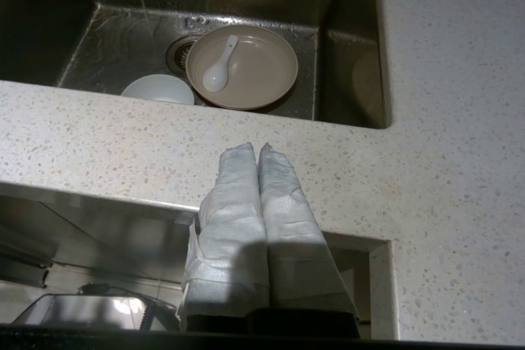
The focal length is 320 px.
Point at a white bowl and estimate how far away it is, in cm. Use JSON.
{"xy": [157, 87], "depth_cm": 54.9}
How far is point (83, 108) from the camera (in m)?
0.298
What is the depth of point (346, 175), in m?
0.268
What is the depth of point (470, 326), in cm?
21.9
